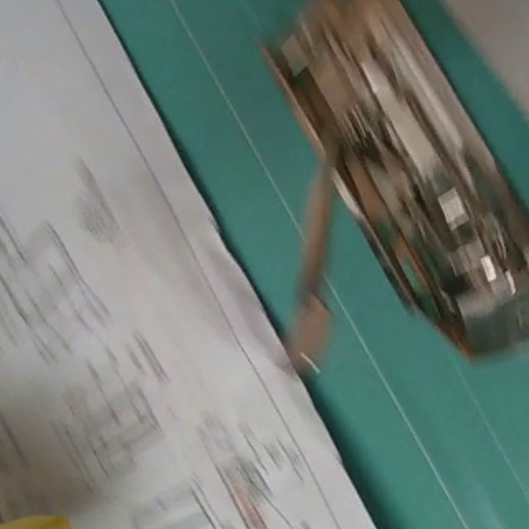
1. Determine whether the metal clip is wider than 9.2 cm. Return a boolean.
False
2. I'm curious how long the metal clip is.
10.0 cm
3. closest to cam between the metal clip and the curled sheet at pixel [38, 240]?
The metal clip
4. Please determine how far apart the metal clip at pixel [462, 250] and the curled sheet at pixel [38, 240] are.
16.7 cm
